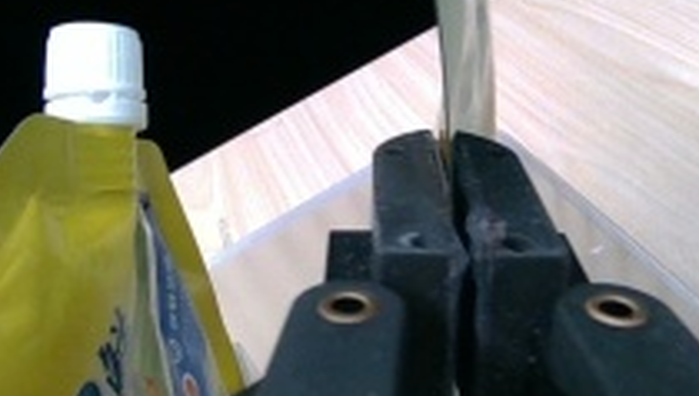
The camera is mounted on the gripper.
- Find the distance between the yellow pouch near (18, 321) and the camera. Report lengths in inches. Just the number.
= 4.7
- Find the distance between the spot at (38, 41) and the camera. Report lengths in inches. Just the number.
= 32.1
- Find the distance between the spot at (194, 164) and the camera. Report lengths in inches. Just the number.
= 17.6
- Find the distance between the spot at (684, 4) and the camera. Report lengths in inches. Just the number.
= 15.7
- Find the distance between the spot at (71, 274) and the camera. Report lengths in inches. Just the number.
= 5.2
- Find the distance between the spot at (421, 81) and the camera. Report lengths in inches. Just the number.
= 17.0
